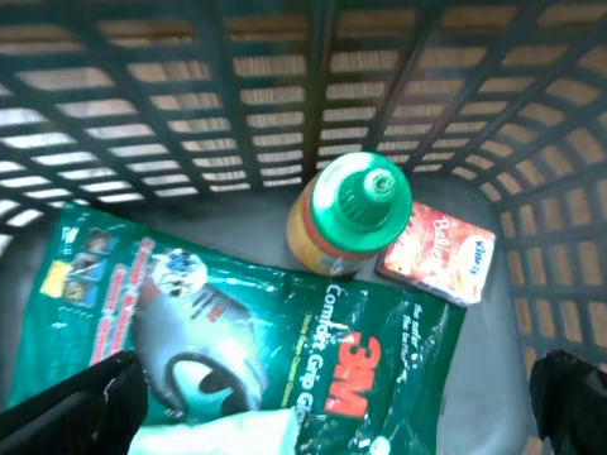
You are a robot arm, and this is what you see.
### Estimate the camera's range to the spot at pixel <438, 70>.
It's roughly 16.3 cm from the lens.

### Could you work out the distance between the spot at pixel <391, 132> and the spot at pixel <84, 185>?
Straight line: 18.4 cm.

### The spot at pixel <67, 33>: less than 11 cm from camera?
no

